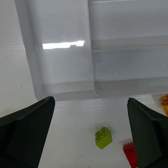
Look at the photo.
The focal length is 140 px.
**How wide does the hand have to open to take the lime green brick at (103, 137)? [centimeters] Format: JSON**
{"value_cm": 4.4}

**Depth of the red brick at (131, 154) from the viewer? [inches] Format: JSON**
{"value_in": 12.4}

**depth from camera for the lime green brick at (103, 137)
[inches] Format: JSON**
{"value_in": 11.2}

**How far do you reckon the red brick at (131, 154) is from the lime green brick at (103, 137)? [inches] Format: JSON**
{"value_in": 3.4}

